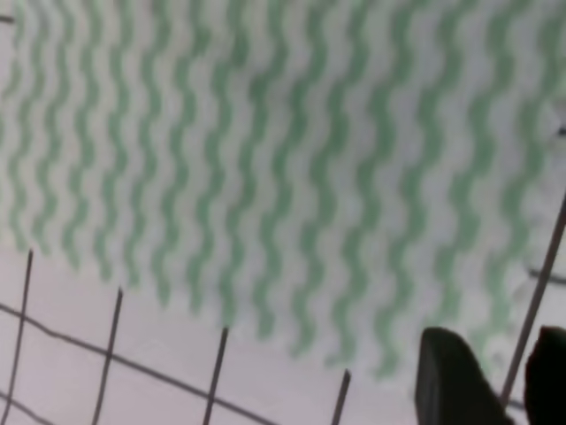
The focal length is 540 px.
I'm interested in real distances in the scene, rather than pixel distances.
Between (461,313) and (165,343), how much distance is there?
120 mm

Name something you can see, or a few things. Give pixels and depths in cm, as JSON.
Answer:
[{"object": "towel", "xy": [265, 169], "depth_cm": 20.2}]

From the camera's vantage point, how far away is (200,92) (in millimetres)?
207

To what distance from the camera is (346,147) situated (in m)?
0.195

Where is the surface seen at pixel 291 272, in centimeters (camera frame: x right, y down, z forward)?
(0.7, 1.7, 20.7)

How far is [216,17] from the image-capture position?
20.1 centimetres

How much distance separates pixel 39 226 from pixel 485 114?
0.626 ft

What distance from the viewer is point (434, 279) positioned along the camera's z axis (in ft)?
0.635

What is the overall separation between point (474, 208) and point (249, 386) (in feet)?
0.367

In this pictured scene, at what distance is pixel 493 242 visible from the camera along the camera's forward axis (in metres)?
0.185

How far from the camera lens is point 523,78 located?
0.175m

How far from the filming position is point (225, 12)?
20.0 cm

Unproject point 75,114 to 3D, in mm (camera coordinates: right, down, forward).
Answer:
(-83, -48, 229)

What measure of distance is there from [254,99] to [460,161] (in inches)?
3.02

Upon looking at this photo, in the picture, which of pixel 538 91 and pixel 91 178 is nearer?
pixel 538 91

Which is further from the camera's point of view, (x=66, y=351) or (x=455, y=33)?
(x=66, y=351)

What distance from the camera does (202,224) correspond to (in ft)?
0.705
